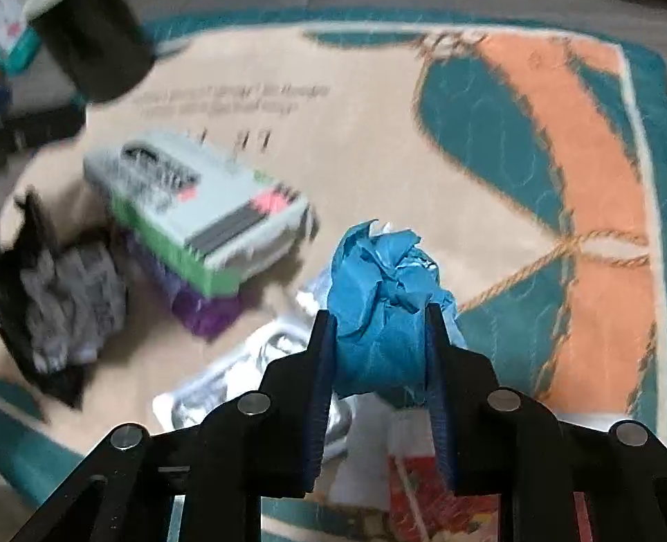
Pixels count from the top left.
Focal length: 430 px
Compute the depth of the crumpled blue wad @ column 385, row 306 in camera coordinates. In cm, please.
Somewhere near 12.8 cm.
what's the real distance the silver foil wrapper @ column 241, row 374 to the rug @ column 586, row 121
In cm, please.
About 24.0 cm apart.
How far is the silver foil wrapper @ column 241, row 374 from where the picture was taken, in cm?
That's 19.8 cm.
